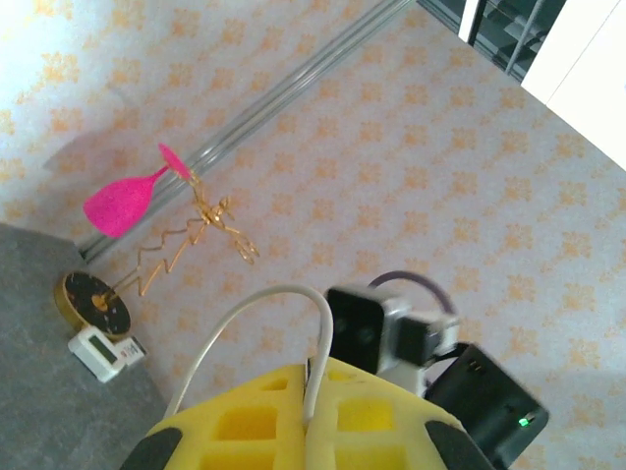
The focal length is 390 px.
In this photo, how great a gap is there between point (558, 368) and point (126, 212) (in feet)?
2.59

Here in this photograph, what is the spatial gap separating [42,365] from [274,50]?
674 millimetres

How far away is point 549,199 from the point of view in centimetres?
72.3

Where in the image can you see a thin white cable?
[267, 293]

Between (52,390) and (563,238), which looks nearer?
(52,390)

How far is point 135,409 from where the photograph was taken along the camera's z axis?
63.4 centimetres

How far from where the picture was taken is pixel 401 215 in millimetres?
778

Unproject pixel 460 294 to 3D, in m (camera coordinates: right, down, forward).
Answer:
(0.276, 0.111, 0.725)

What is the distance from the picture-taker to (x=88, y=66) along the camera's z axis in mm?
564

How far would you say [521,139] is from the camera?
2.478 ft

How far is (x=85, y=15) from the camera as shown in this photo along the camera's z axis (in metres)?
0.51

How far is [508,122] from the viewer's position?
768mm

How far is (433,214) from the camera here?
765 millimetres

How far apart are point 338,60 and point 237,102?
0.25 m

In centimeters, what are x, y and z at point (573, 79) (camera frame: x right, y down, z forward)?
(140.5, -84.1, 208.3)

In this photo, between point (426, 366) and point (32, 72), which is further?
point (32, 72)

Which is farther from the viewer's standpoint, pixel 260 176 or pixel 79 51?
pixel 260 176

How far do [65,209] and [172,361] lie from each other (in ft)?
1.22
